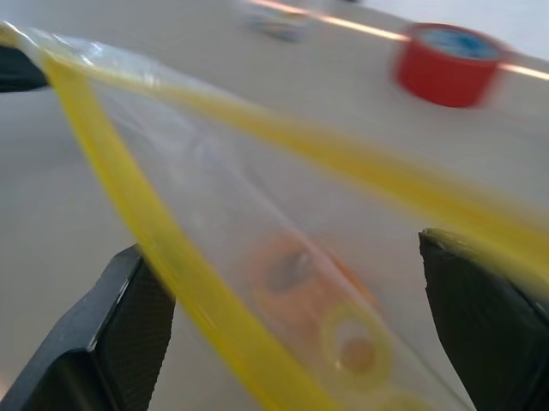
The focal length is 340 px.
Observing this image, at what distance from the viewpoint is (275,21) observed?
0.421 meters

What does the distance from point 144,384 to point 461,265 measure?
7.6 cm

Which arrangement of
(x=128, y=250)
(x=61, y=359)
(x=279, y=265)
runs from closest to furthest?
(x=61, y=359)
(x=128, y=250)
(x=279, y=265)

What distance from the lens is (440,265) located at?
3.47 inches

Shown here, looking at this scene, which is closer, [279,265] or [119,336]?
[119,336]

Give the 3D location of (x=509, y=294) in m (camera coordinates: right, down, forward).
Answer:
(0.047, 0.017, 0.065)

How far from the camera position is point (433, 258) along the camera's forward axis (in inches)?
3.62

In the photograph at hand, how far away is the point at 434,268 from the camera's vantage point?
0.299ft

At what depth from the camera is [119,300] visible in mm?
65

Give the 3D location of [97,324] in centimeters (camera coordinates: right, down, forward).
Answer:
(-3.1, 2.1, 6.0)

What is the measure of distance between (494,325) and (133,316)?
7.3 centimetres

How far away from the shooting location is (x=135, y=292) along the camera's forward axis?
7.0cm

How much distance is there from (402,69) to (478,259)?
35.8cm

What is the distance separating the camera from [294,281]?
0.180 meters

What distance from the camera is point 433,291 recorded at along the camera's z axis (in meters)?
0.090

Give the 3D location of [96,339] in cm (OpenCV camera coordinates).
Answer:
(-3.0, 2.3, 5.8)

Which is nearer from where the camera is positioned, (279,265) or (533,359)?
(533,359)

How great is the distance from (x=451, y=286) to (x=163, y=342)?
7.2 cm

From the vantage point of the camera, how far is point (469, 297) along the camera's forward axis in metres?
0.075

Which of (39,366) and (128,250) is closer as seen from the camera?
(39,366)

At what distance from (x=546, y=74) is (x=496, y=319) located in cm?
52.0

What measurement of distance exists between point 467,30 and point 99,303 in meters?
0.483

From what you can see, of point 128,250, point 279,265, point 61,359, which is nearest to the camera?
point 61,359
